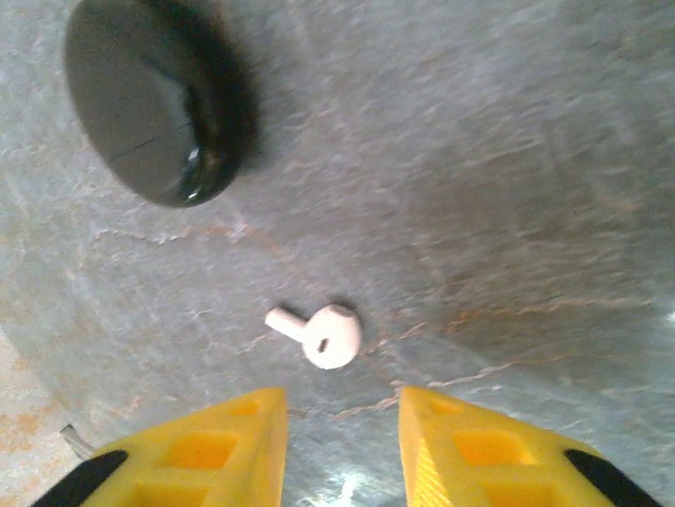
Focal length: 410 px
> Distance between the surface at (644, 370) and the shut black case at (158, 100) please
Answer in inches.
approx. 4.4 in
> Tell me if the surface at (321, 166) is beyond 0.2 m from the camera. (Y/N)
N
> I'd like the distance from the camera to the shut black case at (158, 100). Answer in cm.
approx. 8.6 cm
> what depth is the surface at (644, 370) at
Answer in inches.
approx. 3.1 in
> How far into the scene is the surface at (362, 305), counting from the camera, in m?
approx. 0.111 m
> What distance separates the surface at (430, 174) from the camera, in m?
approx. 0.082 m
